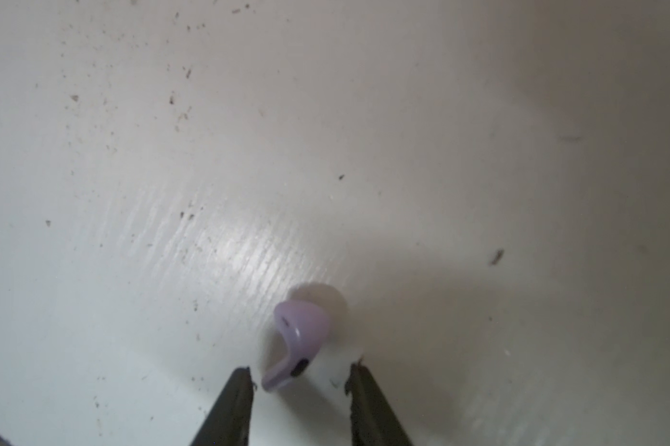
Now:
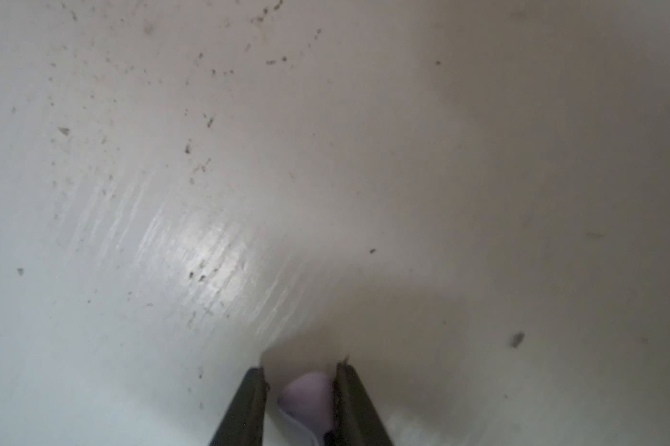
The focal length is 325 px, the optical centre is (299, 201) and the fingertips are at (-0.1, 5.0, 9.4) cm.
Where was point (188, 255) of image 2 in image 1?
[179, 198]
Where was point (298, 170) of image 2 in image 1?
[267, 108]
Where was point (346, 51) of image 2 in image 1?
out of view
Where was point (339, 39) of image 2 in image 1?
out of view
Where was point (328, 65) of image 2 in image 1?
[286, 4]
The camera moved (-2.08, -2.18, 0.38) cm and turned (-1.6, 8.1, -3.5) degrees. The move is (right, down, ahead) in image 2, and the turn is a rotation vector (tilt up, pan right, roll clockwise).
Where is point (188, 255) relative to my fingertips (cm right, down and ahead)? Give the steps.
Match in image 1: (179, 198)
Lens distortion: small
With the camera's turn undone = (179, 198) rotated by (1.6, -8.1, 3.5) degrees = (124, 179)
Shift in y = 179 - 255 = -76 px
Pixels from centre = 179 - 201 = -22 px
Depth = (focal length * move down - pixels from centre * move ahead) / shift = (325 * (-2.18) - (-22) * 0.38) / (-76) = (-708.5 - (-8.36)) / (-76) = -700.14 / (-76) = 9.2 cm
Right of the camera = (x - centre x) * depth / focal length = (188 - 299) * 9.2 / 325 = -3.1 cm
Down from the camera = (y - centre y) * depth / focal length = (255 - 201) * 9.2 / 325 = 1.5 cm
Offset = (right, down, depth) - fingertips = (-3.1, 1.5, 9.2) - (-0.1, 5.0, 9.4) = (-3.0, -3.5, -0.2) cm
Between the fingers? no
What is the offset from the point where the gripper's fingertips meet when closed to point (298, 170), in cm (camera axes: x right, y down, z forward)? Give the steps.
Match in image 1: (267, 108)
Lens distortion: small
With the camera's turn undone = (267, 108) rotated by (1.6, -8.1, 3.5) degrees = (225, 93)
Shift in y = 93 - 170 = -77 px
Pixels from centre = 93 - 201 = -108 px
Depth = (focal length * move down - pixels from centre * move ahead) / shift = (325 * (-2.18) - (-108) * 0.38) / (-77) = (-708.5 - (-41.04)) / (-77) = -667.46 / (-77) = 8.7 cm
Right of the camera = (x - centre x) * depth / focal length = (298 - 299) * 8.7 / 325 = 0.0 cm
Down from the camera = (y - centre y) * depth / focal length = (170 - 201) * 8.7 / 325 = -0.8 cm
Offset = (right, down, depth) - fingertips = (0.0, -0.8, 8.7) - (-0.1, 5.0, 9.4) = (0.1, -5.8, -0.7) cm
Between the fingers? no
